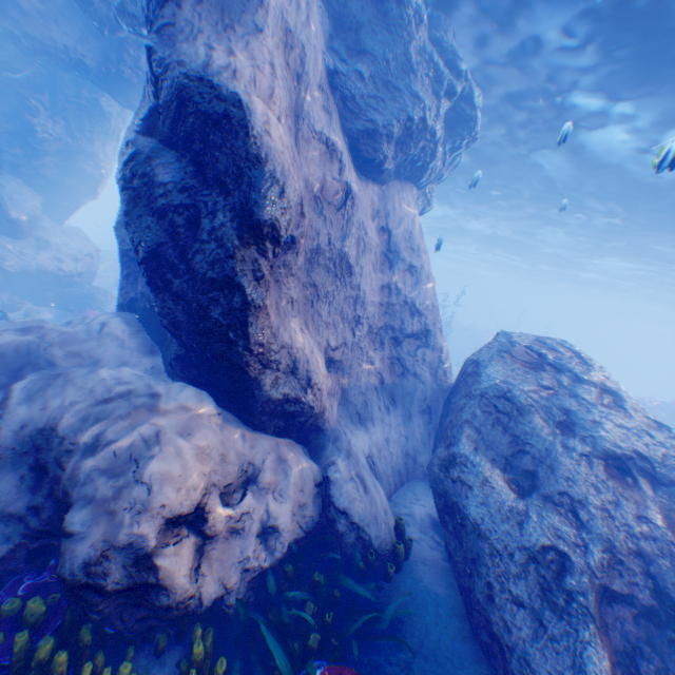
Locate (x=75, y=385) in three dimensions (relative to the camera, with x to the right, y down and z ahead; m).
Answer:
(-3.46, 0.63, 4.46)

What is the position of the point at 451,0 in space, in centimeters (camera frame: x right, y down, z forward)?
(282, -831, 832)

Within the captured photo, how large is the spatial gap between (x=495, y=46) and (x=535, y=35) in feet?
3.47

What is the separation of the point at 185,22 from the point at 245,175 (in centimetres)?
261

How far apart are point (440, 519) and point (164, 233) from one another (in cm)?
668

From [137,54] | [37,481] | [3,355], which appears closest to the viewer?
[37,481]

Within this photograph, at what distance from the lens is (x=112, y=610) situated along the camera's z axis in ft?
11.9

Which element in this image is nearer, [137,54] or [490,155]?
[137,54]

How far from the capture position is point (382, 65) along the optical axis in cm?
774

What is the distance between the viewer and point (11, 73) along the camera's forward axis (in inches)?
504

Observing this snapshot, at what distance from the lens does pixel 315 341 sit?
21.6 ft

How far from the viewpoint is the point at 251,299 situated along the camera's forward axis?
14.1ft

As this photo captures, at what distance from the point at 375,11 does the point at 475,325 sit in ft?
119

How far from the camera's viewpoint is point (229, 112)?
13.0 ft

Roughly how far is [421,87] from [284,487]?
9240 millimetres

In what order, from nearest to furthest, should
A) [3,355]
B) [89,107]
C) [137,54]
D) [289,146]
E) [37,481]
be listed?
[37,481], [289,146], [3,355], [137,54], [89,107]

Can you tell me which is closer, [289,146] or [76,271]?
[289,146]

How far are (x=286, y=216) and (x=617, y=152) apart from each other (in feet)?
47.8

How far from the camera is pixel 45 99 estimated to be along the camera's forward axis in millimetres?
14367

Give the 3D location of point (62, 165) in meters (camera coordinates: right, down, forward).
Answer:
(-13.55, -8.50, 16.64)

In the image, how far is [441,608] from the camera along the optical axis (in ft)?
16.6

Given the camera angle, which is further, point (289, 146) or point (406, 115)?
point (406, 115)

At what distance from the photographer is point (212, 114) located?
407cm
